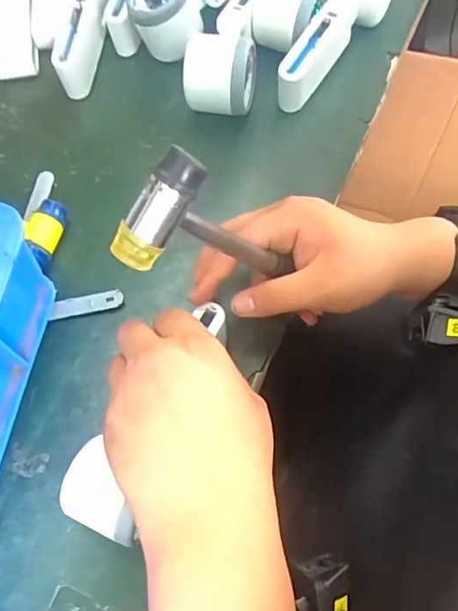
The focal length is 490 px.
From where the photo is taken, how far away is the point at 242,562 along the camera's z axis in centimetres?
20.5

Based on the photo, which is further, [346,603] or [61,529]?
[61,529]

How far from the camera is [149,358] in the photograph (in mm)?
258

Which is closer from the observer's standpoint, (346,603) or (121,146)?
(346,603)

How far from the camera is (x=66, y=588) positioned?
305mm

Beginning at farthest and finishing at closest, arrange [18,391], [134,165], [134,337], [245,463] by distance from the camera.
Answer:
[134,165] > [18,391] > [134,337] > [245,463]

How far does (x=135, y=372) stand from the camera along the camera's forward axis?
25.8cm

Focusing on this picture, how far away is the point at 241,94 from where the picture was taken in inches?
17.78

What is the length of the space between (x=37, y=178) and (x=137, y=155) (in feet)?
0.299

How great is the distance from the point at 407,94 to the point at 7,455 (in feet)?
3.010

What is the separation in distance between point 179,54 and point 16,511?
425 mm

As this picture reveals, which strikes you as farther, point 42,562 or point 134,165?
point 134,165

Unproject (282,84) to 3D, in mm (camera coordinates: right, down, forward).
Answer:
(45, -185, 447)

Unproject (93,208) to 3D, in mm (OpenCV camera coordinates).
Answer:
(-119, -81, 440)

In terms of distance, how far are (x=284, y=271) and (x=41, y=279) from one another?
0.193 m

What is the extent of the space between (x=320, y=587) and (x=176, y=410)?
0.117 m

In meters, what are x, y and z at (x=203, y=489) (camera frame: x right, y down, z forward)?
(-0.012, 0.087, 0.220)

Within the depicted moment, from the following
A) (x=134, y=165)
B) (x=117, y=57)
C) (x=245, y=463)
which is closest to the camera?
(x=245, y=463)

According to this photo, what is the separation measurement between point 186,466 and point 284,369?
226 mm

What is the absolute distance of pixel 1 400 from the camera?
1.117ft

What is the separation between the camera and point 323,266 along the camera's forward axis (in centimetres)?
31.8

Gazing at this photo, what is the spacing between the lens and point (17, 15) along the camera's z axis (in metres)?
0.514

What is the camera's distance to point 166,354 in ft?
0.835
